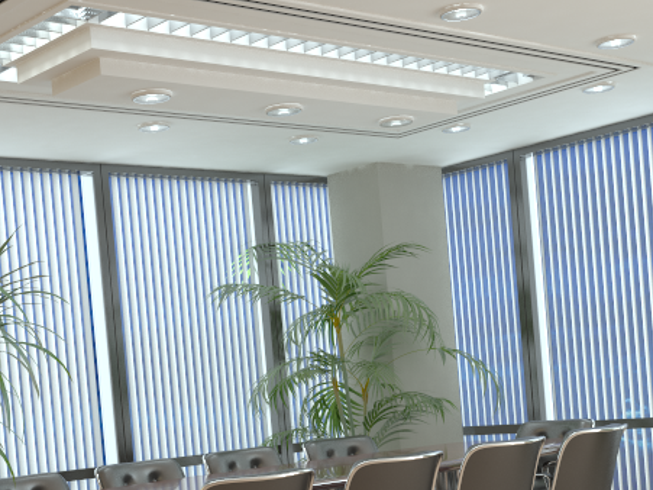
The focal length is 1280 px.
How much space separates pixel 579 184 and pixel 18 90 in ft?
16.1

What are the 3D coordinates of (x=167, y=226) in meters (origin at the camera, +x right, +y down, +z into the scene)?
(-1.26, -0.14, 10.14)

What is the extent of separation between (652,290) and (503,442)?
3.68 meters

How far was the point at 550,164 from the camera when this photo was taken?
1076 centimetres

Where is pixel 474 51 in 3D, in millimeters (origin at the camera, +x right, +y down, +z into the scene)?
(822, -1066, 7474)

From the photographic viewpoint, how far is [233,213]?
10664mm

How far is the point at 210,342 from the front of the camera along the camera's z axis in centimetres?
1027

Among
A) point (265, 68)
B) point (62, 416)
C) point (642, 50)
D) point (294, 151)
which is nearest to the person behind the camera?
point (265, 68)

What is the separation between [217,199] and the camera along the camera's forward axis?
10573 millimetres

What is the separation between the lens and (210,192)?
10574 millimetres

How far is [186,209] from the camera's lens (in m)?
10.3

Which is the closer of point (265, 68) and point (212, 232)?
point (265, 68)

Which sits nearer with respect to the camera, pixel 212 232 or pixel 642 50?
pixel 642 50

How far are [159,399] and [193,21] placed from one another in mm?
4223

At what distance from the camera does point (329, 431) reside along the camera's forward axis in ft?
33.8

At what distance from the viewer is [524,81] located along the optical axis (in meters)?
8.43

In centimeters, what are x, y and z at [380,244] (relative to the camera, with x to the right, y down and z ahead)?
(44, 0, 1074)

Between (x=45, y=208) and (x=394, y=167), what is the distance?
3.06 m

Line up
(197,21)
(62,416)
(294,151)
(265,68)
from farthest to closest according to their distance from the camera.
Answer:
1. (294,151)
2. (62,416)
3. (265,68)
4. (197,21)

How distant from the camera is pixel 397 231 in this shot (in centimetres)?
1084

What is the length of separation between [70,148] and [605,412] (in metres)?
4.65

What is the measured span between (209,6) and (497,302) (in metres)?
5.57

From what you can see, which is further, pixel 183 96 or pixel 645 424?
pixel 645 424
